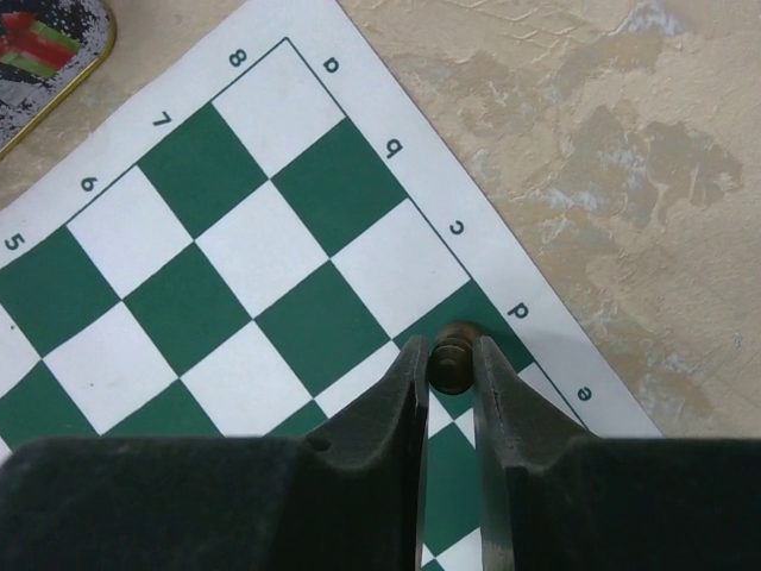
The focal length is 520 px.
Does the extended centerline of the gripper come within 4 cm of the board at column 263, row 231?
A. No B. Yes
A. No

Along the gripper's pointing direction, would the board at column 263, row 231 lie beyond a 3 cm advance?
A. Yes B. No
A. Yes

